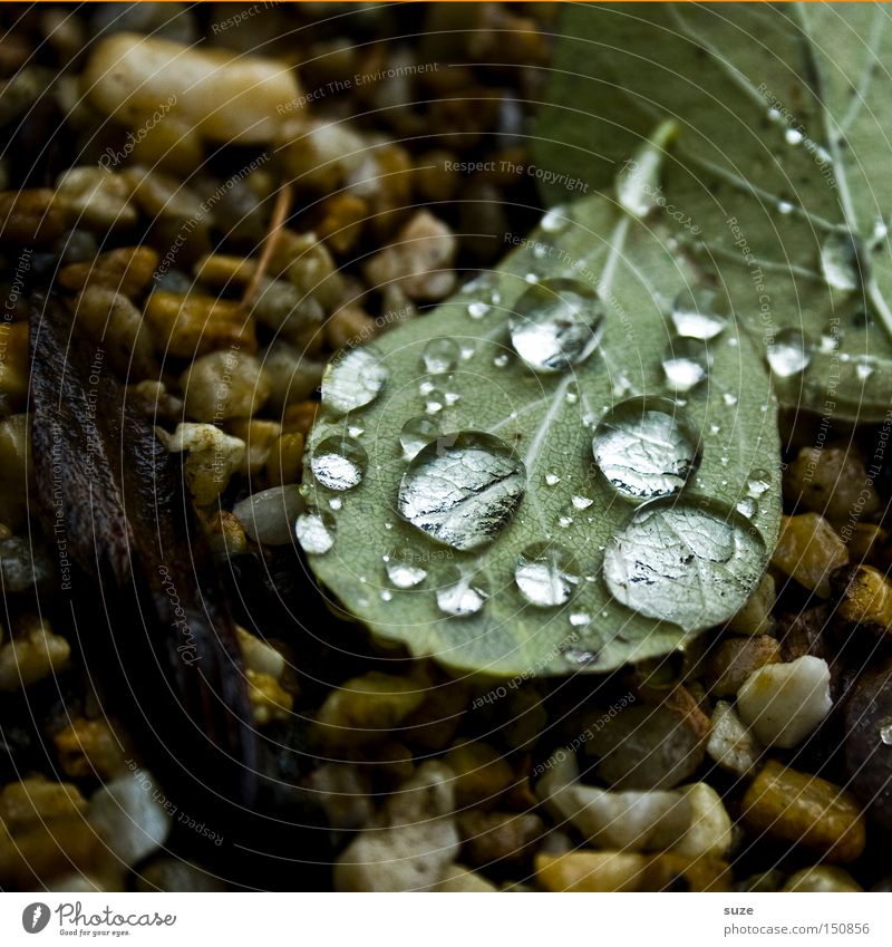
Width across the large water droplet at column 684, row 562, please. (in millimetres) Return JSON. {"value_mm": 10}
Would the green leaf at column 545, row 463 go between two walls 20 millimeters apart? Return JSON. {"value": false}
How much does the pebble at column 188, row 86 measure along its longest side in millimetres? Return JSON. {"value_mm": 16}
